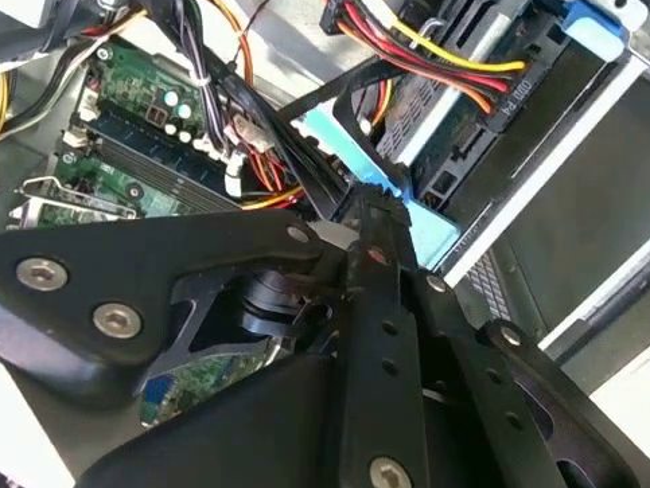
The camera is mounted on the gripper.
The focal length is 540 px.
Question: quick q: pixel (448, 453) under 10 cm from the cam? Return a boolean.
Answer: true

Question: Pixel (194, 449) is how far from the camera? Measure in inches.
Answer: 2.4 in from the camera.

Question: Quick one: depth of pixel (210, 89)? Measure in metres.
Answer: Approximately 0.246 m.

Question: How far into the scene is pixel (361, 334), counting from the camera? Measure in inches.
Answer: I'd say 3.4 in.

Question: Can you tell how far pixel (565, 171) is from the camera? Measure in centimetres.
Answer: Roughly 27.3 cm.

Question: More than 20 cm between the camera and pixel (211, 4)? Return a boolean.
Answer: true

